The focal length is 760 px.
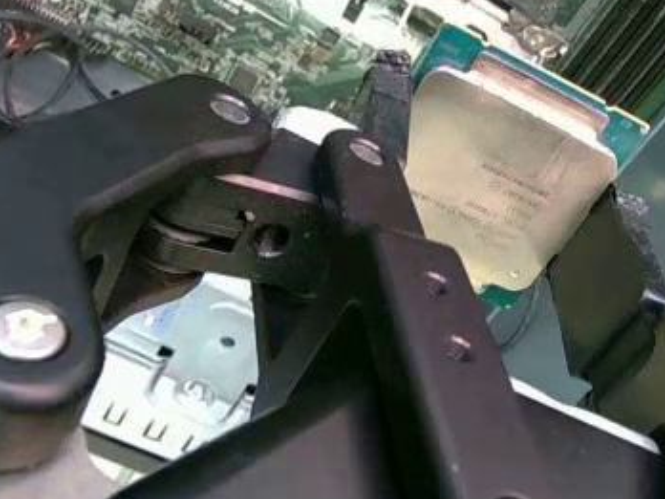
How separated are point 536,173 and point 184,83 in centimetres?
6.9

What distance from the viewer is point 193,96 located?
10.5cm

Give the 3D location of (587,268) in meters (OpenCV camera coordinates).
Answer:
(0.049, 0.004, 0.141)

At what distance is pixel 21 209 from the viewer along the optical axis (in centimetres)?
7.6

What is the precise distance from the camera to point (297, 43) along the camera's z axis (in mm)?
328

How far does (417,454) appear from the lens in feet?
0.22

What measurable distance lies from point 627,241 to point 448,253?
5.5cm

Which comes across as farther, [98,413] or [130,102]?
[98,413]

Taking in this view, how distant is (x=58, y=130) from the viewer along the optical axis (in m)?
0.09

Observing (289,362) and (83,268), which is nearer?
(83,268)

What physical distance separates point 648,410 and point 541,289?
0.840 ft

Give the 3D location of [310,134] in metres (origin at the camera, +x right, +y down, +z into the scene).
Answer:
(-0.003, -0.018, 0.120)

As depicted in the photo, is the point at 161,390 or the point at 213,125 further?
the point at 161,390

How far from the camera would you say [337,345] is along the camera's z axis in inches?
3.57

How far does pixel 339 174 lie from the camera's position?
102mm

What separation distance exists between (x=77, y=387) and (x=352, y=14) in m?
0.28

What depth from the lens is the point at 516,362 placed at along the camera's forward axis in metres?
0.34

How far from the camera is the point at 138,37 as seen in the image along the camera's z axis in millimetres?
337

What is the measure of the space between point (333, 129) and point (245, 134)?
0.077 feet

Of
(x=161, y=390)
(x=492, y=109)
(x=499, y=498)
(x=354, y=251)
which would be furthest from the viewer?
(x=161, y=390)

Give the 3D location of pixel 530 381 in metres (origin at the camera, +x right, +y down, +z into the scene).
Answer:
(0.085, 0.057, 0.322)

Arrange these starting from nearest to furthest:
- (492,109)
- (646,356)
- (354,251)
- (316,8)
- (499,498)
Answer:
1. (499,498)
2. (354,251)
3. (646,356)
4. (492,109)
5. (316,8)

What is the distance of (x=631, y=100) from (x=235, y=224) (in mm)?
262
